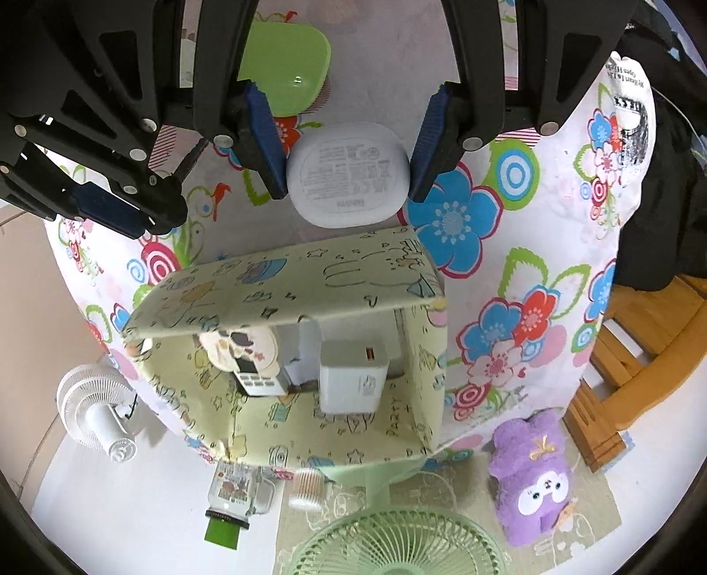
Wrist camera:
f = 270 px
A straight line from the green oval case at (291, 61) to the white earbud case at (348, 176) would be 114 mm long.
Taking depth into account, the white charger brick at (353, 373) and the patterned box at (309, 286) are 76 mm apart.
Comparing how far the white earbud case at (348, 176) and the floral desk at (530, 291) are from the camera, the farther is the floral desk.
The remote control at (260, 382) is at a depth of 232 mm.
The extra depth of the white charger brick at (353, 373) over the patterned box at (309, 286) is 42 mm.
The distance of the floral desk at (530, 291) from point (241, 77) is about 300 mm.
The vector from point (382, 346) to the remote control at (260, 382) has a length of 131 mm.
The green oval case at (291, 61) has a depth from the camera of 140 mm.
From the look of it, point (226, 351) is 199 mm from the camera.
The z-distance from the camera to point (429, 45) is 138 mm.
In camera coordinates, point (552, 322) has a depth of 233 mm.
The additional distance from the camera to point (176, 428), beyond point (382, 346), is 161 mm.
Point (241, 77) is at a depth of 142 mm.
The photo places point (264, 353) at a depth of 195 mm.
